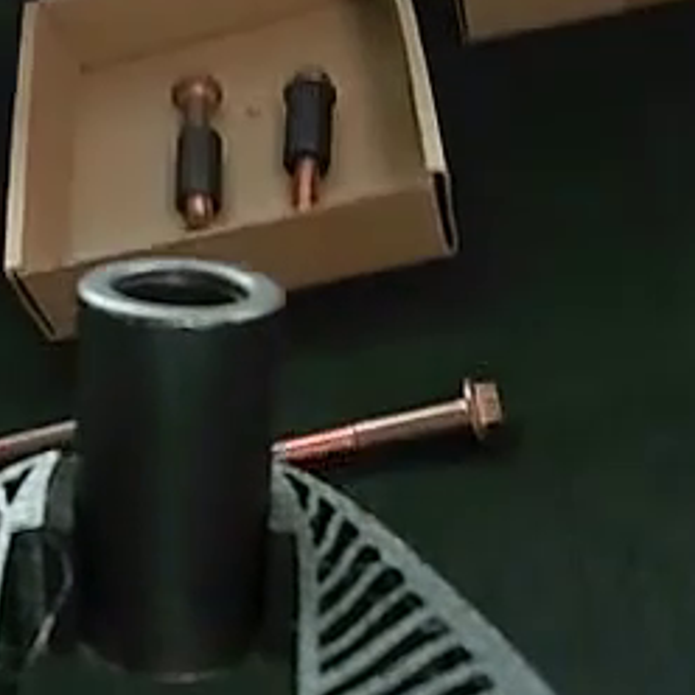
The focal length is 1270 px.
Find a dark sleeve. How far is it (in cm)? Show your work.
Location: (177, 463)
Edges: (155, 675), (184, 259)
Apparent size = √((184 - 155)² + (675 - 259)²) = 417 px
Actual size ≈ 4.2 cm
Depth = focal length × actual size / apparent size = 1270 × 4.2 / 417 = 12.8 cm
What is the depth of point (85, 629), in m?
0.128
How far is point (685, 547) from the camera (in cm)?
34.9
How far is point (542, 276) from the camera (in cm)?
42.3
